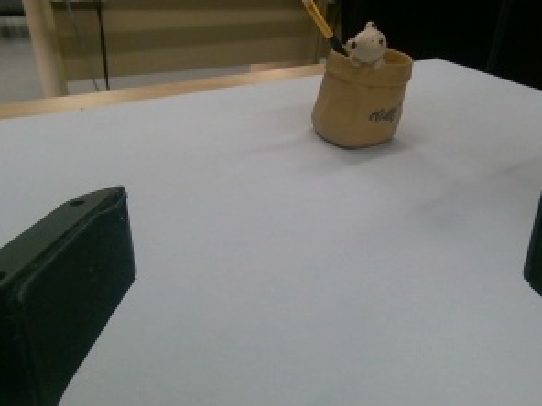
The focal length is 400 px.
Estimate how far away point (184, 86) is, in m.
0.53
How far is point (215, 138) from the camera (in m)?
0.36
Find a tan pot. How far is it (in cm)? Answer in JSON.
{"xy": [359, 105], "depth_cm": 34.1}
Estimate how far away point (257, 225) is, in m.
0.26
